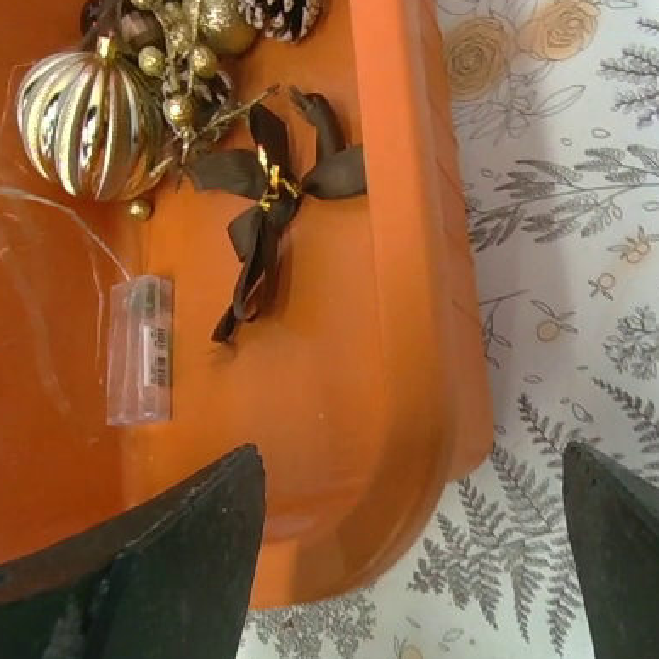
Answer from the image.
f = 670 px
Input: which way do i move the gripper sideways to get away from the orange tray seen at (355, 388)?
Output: right
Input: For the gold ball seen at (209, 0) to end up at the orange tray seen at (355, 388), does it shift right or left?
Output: right
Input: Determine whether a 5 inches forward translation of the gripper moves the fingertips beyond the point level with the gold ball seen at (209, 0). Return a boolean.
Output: false
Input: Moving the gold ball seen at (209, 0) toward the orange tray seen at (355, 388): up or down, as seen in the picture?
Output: down
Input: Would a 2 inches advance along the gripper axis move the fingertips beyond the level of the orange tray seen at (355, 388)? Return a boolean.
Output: false
